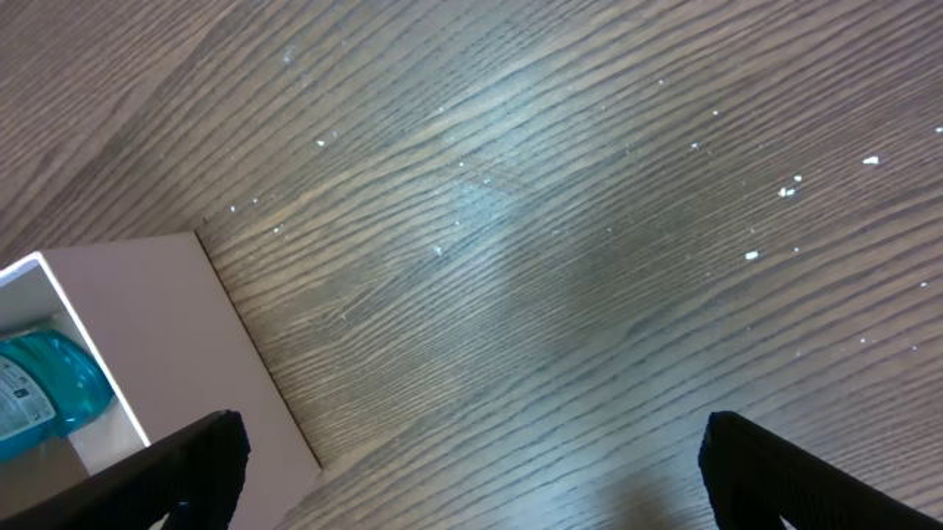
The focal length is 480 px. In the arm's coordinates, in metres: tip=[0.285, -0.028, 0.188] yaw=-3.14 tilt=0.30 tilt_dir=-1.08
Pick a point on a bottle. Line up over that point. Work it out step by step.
Bottle: at (56, 392)
Going straight down, the gripper lands at: (516, 268)
Gap right in the image ≈ -0.302 m
Gap up in the image ≈ -0.088 m
Image right, in the arm's axes = (cos(yaw), sin(yaw)) = (cos(-3.14), sin(-3.14)) = (-1.000, -0.002)
Image up, in the arm's axes = (-sin(yaw), cos(yaw)) = (0.002, -1.000)
Move = gap right × image right + gap up × image up = -0.302 × (-1.000, -0.002) + (-0.088) × (0.002, -1.000) = (0.302, 0.089) m
Target = tip + move = (0.285, -0.028) + (0.302, 0.089) = (0.587, 0.061) m
Distance to move = √(0.302² + 0.089²) = 0.315 m
Already lined up (within 0.02 m)? 0.315 ≥ 0.02, so no
